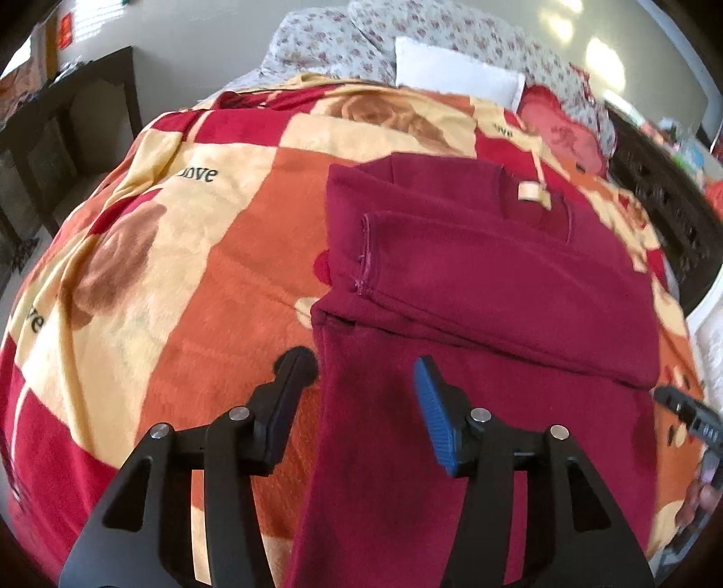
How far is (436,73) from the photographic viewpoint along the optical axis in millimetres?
567

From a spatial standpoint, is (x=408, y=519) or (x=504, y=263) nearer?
(x=408, y=519)

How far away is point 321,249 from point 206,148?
7.91 inches

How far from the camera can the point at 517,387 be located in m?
0.169

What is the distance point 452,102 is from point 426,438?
0.531m

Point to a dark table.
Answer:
[107, 69]

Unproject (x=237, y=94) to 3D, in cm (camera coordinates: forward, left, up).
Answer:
(37.5, 21.9, 36.9)

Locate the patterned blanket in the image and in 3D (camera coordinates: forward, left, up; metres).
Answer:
(190, 253), at (0.186, 0.129, 0.034)

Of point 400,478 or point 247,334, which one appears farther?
point 247,334

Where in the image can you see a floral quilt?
(407,30)

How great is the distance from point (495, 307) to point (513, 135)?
0.446 m

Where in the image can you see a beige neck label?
(533,194)

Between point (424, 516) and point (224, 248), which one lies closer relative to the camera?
point (424, 516)

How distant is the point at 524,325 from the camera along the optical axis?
178 mm

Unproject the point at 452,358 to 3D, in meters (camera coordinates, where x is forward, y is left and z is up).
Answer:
(0.176, -0.063, -0.041)

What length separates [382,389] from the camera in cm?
15.4

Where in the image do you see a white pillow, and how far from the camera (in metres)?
(457,76), 0.561 metres

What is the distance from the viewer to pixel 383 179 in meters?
0.226

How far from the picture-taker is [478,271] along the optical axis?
195mm

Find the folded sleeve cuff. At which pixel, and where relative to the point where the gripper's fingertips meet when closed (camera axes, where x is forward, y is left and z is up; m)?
(368,253), offset (0.054, -0.008, 0.064)

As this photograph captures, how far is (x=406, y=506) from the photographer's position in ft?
0.398

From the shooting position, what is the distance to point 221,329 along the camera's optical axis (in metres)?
0.169
